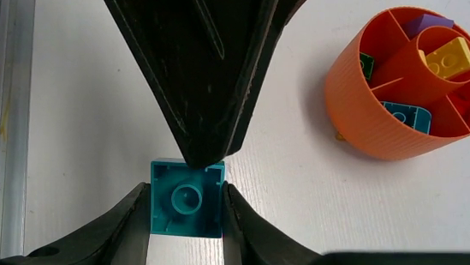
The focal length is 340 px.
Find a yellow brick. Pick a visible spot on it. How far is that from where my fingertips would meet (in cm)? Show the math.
Where the fingertips would meet: at (187, 191), depth ~ 14.9 cm
Yellow brick: at (453, 59), depth ~ 31.4 cm
Ahead = object depth - fingertip depth = 31.4 - 14.9 = 16.5 cm
Right of the fingertips ~ 24.5 cm
Down from the fingertips ~ -10.6 cm
Straight-line distance = sqrt(ahead**2 + right**2 + down**2) = sqrt(16.5**2 + 24.5**2 + (-10.6)**2) = 31.4 cm
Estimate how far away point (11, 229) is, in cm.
32.1
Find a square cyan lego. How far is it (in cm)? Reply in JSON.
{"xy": [187, 195], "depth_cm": 14.3}
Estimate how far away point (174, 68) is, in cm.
10.7
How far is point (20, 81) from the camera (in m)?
0.371
